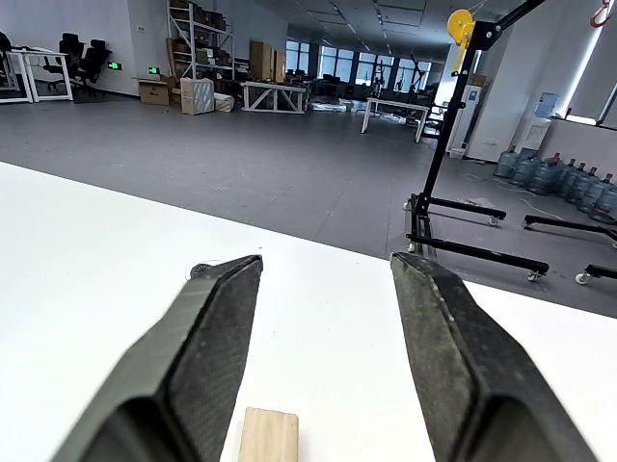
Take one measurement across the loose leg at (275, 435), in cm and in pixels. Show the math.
Actual size ≈ 3.4 cm
Edges: (242, 434), (297, 436)
Apparent size = sqrt((297 - 242)^2 + (436 - 434)^2) = 55 px
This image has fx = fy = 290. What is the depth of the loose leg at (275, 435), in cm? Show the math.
Distance from the camera = focal length * actual size / apparent size = 290 * 3.4 / 55 = 17.9 cm
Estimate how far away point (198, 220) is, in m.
0.43
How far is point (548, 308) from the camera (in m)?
0.35
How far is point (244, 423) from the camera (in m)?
0.18
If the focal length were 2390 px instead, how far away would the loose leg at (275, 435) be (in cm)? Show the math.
Distance from the camera = focal length * actual size / apparent size = 2390 * 3.4 / 55 = 147.7 cm
